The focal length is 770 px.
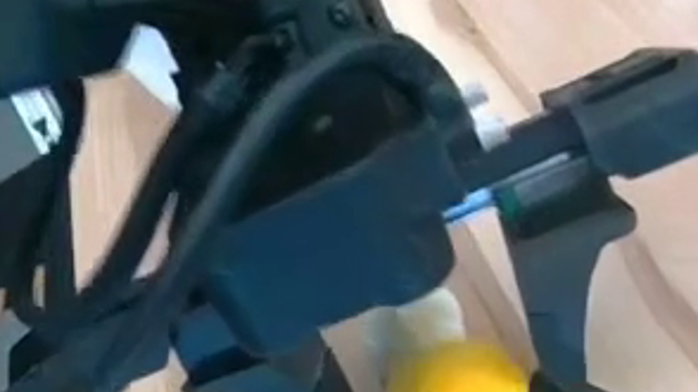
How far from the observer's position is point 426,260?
0.474 feet

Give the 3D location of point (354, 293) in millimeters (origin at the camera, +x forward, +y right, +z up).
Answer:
(146, 1, -19)

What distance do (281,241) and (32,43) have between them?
0.178ft

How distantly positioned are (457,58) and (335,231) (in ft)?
0.787

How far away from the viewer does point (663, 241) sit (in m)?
0.270

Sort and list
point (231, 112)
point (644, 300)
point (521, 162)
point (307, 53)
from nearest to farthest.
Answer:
point (231, 112) < point (307, 53) < point (521, 162) < point (644, 300)

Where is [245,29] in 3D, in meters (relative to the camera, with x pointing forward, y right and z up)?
(0.184, -0.025, 0.039)

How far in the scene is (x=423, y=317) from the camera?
0.837 feet

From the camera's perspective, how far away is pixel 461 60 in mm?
363

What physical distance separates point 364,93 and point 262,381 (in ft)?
0.312

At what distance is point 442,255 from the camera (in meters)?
0.145

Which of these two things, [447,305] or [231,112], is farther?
[447,305]

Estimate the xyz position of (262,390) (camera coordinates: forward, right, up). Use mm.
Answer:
(209, -24, -54)

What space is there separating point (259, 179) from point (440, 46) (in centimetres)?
24.8

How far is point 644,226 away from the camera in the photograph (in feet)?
0.906

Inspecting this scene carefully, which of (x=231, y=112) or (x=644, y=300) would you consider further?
(x=644, y=300)

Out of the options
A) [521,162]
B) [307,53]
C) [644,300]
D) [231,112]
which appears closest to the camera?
[231,112]

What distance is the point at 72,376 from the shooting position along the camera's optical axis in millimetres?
94

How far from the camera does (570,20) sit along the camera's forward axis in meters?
0.350

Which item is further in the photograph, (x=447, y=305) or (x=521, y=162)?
(x=447, y=305)

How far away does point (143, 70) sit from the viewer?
41.7cm

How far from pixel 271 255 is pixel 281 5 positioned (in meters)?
0.070
